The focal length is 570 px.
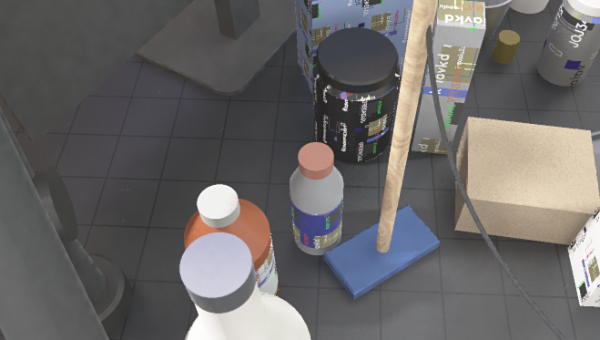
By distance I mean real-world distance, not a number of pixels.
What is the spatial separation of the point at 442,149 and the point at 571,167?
0.453ft

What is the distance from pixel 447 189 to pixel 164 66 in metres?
0.379

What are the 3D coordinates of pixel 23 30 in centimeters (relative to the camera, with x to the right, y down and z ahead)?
(-23.4, -11.8, 49.9)

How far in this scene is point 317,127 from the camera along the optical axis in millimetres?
623

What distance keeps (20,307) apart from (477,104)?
1.804 feet

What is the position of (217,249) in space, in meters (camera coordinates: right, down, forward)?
(-0.035, 0.034, 0.244)

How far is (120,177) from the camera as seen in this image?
2.098 ft

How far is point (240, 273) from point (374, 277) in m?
0.325

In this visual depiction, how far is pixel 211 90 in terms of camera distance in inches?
27.81

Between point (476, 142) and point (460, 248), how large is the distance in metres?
0.108

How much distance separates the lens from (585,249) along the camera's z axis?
1.721ft

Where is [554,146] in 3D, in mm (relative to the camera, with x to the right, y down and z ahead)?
(255, -24, 566)

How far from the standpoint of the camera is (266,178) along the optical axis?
2.073 ft

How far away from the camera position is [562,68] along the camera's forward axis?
66.9cm

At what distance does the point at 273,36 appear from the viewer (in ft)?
2.458

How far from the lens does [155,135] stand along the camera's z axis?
2.206 ft

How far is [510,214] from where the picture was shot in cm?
54.4

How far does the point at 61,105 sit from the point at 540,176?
0.471 meters
